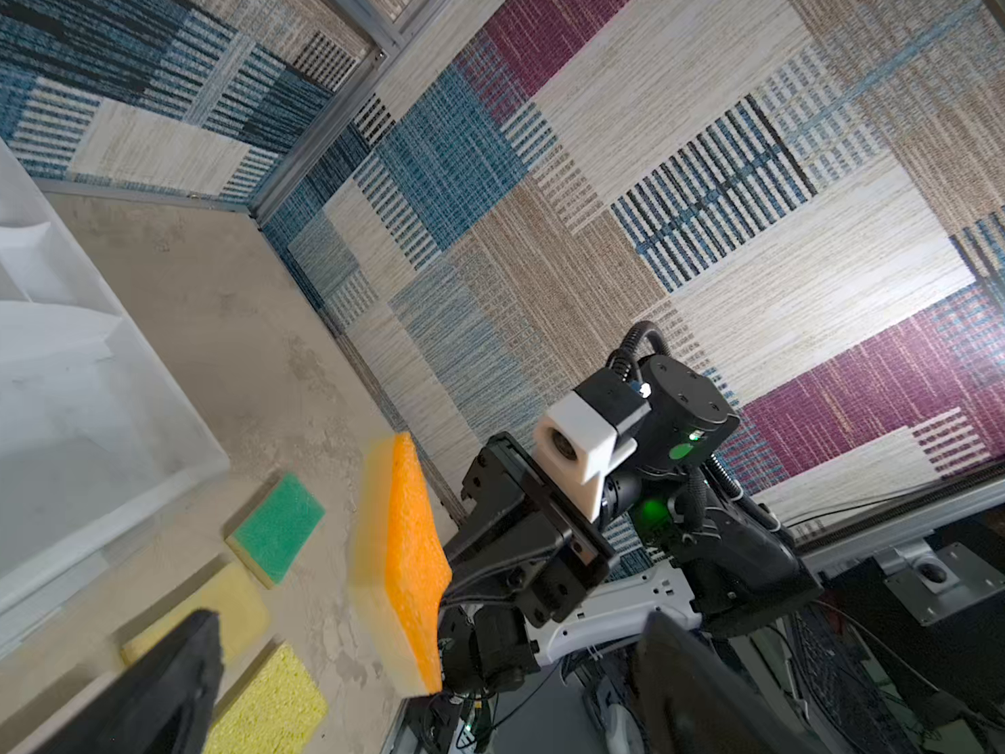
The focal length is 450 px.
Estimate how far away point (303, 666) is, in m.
0.460
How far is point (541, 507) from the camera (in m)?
0.265
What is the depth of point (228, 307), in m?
0.667
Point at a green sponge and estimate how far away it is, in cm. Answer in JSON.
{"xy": [269, 537], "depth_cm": 50.5}
